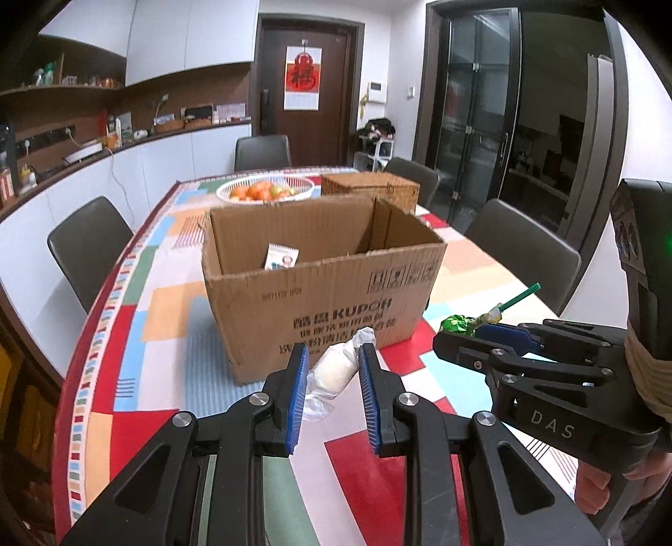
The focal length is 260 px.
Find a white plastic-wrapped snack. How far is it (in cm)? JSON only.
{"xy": [336, 370], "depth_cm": 11.3}
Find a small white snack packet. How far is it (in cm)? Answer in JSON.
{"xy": [280, 257], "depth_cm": 33.0}
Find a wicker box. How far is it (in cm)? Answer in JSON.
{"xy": [372, 187], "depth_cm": 60.9}
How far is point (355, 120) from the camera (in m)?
2.081
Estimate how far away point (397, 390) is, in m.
0.086
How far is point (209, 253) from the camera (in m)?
0.224
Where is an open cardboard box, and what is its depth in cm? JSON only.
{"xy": [319, 290], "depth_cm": 21.6}
